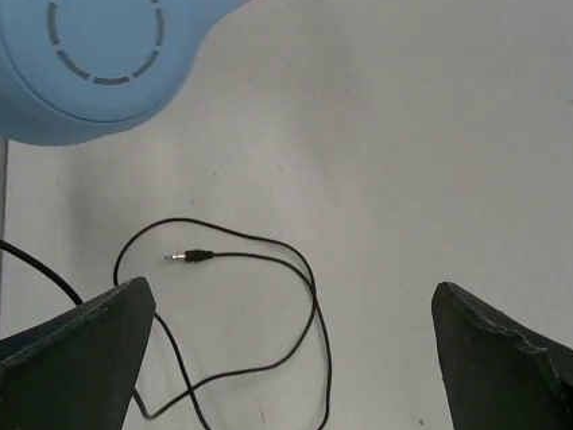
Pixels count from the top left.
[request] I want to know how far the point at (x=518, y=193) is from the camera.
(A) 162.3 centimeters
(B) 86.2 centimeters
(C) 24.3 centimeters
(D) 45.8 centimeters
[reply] D
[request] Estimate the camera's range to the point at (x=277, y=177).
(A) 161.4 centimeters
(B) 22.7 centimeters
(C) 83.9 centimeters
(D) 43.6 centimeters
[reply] D
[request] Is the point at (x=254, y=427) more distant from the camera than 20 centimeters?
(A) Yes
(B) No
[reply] A
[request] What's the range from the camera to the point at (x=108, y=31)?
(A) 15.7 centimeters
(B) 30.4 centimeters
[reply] A
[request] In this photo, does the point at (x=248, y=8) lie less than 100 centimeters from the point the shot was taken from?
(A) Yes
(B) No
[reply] A
